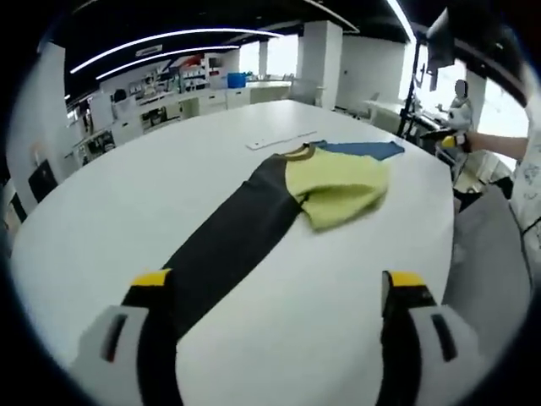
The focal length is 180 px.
Using depth, how far is the point at [150, 123] from the point at [264, 311]? Roughly is fine. 5.03 metres
the point at [195, 101] vs the white tabletop at [127, 194], which is further away the point at [195, 101]
How big is the depth gap between the point at [156, 85] and the point at [289, 233]? Roughly is fine. 3.73 metres
